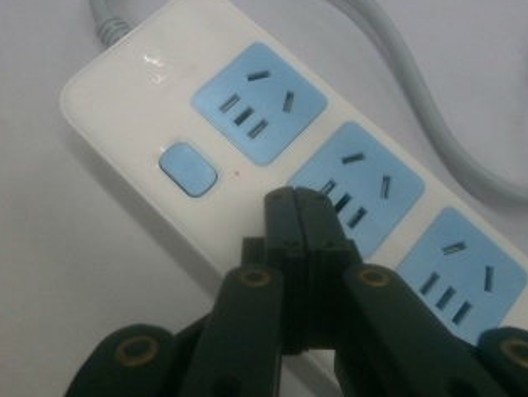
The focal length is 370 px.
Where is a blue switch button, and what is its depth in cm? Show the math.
Position in the image: (188, 169)
Endpoints: (168, 149), (208, 189)
Size in pixels = √((208 - 168)² + (189 - 149)²) = 57 px
Actual size ≈ 1.8 cm
Distance = focal length · actual size / size in pixels = 370 · 1.8 / 57 = 11.7 cm
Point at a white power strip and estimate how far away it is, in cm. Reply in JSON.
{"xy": [122, 100], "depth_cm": 11.7}
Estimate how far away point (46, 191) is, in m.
0.14
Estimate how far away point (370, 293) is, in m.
0.07
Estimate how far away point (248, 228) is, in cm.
11.0
